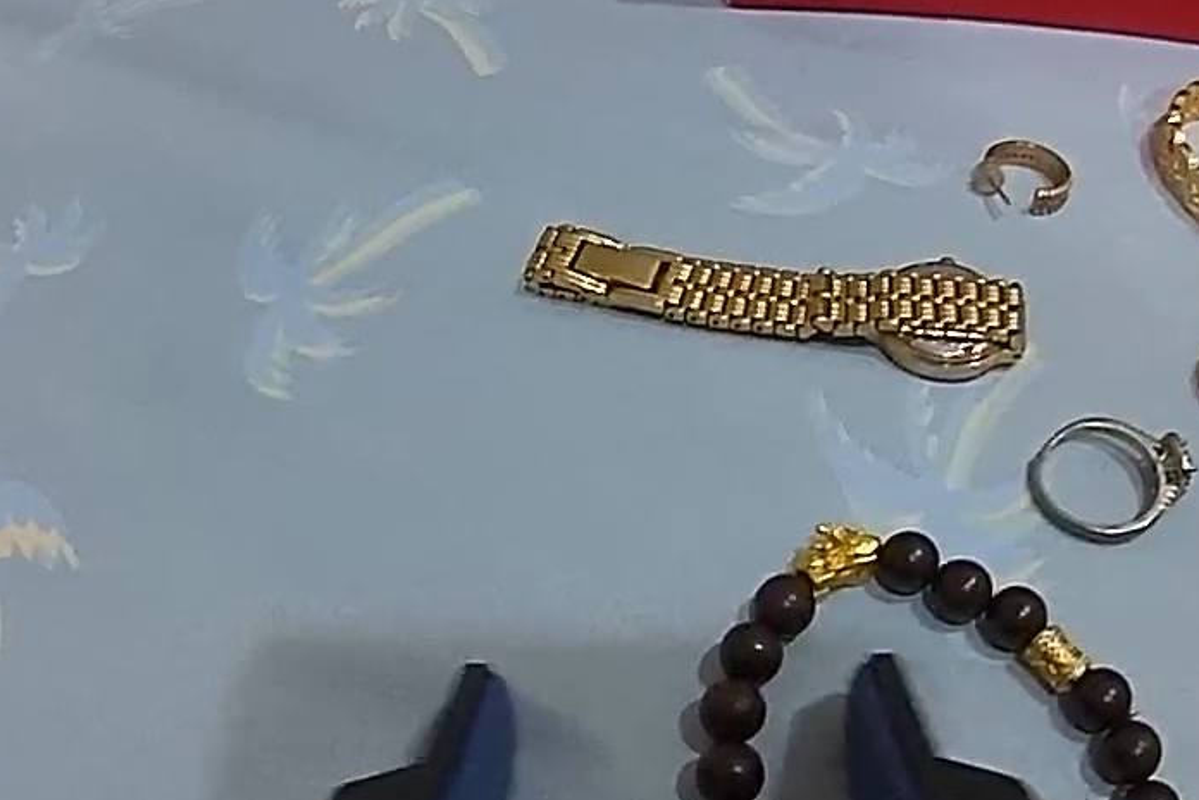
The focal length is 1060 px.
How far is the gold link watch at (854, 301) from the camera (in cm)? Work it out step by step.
True size: about 8.0 cm
Endpoints: (542, 235), (1027, 338)
Size in pixels = sqrt((1027 - 542)^2 + (338 - 235)^2) = 496 px
Distance = focal length * true size / size in pixels = 1060 * 8.0 / 496 = 17.1 cm
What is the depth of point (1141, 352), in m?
0.163
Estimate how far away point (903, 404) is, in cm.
15.7
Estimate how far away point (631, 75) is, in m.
0.210
